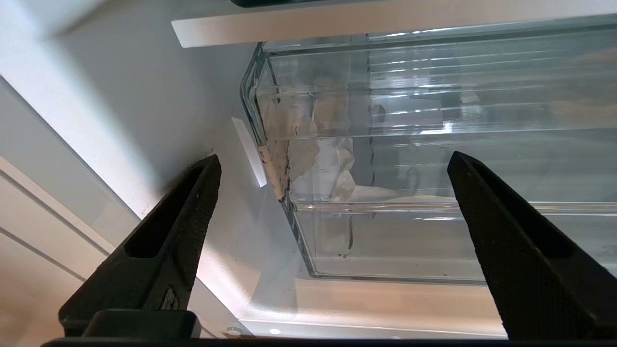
**distance from camera to pixel (192,145)? I need it in centimetres. Roughly is fine. Write numbers in words.**
twenty-five centimetres

**Pixel (187,110) is how far from the camera? I need it in centimetres. Roughly is fine. Write numbers in words.**
twenty-three centimetres

**need distance pixel (192,145) to pixel (187,110)
I need it in centimetres. Roughly is fine. Write numbers in words.**
three centimetres

